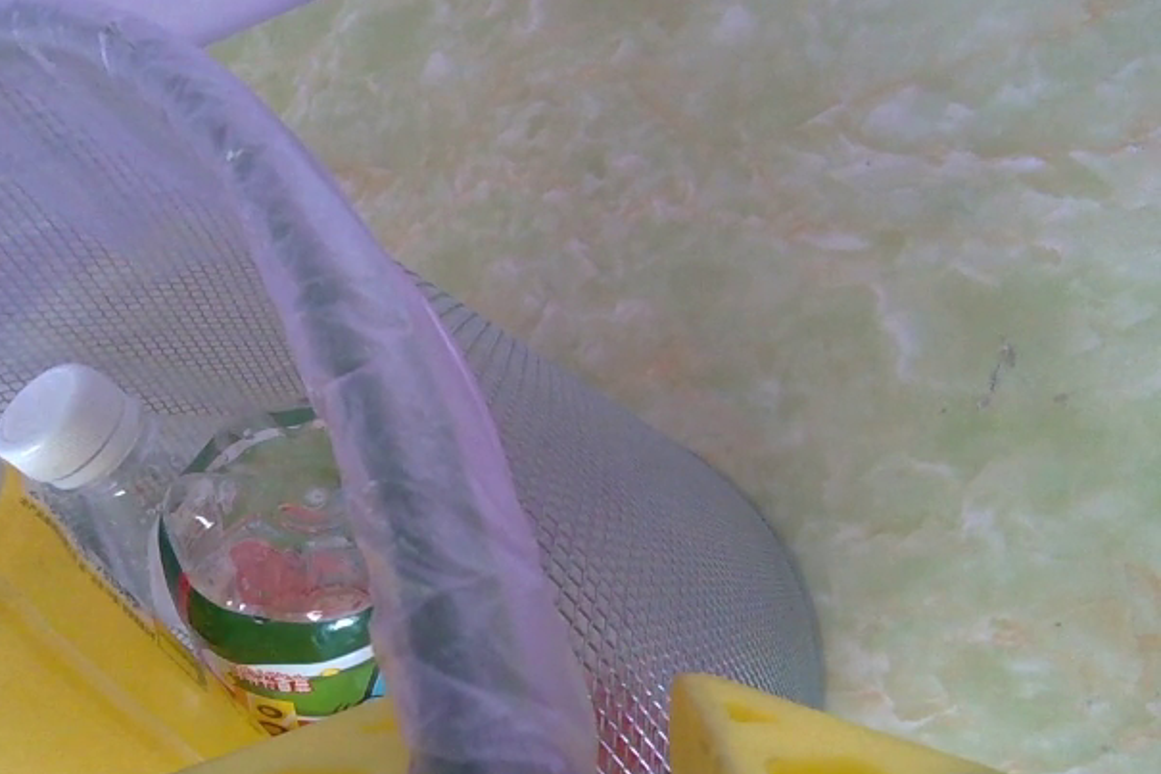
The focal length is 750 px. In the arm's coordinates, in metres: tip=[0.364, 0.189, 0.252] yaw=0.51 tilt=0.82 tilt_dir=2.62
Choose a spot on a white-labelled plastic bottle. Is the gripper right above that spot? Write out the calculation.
White-labelled plastic bottle: at (75, 433)
Spot straight below the gripper: (856, 633)
Error right in the image ≈ -0.153 m
Error up in the image ≈ 0.059 m
Image right, in the arm's axes = (cos(yaw), sin(yaw)) = (cos(0.51), sin(0.51)) = (0.873, 0.488)
Image up, in the arm's axes = (-sin(yaw), cos(yaw)) = (-0.488, 0.873)
Move = error right * image right + error up * image up = -0.153 * (0.873, 0.488) + 0.059 * (-0.488, 0.873) = (-0.162, -0.023) m
Target = tip + move = (0.364, 0.189) + (-0.162, -0.023) = (0.202, 0.166) m
Length of the move = sqrt((-0.162)^2 + (-0.023)^2) = 0.164 m
Lined up (within 0.02 m)? 0.164 >= 0.02, so no
